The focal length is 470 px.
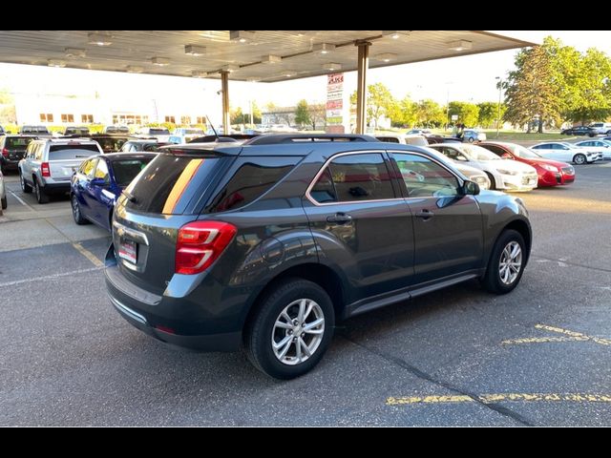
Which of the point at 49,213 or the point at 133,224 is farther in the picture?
the point at 49,213

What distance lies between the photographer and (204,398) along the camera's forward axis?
3279mm

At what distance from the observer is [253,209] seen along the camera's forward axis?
3.29 m

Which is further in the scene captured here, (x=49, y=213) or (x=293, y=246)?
(x=49, y=213)

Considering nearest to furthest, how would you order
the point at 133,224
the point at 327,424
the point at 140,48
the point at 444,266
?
the point at 327,424, the point at 133,224, the point at 444,266, the point at 140,48

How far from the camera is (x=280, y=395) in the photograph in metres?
3.32

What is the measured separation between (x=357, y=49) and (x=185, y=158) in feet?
57.0

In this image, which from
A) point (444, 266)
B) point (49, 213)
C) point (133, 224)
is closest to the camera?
point (133, 224)

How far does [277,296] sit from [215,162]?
1.06 m

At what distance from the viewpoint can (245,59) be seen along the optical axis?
2188cm

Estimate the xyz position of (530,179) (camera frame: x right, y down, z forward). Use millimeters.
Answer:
(6915, -1512, 14352)

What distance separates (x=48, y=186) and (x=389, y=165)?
10.1 metres

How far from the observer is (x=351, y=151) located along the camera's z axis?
157 inches

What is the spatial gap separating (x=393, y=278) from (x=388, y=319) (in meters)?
0.76

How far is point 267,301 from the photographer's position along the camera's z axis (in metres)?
3.32

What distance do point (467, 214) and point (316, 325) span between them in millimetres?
2080

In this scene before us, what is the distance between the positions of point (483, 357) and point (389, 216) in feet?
4.58

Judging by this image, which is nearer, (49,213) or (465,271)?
(465,271)

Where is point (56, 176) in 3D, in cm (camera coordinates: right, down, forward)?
(-611, -130, 1146)

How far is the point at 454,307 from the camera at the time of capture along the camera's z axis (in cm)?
493

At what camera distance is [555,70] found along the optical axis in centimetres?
6656

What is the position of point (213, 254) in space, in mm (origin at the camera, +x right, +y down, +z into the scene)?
(-608, 167, 3080)

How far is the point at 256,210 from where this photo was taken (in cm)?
329
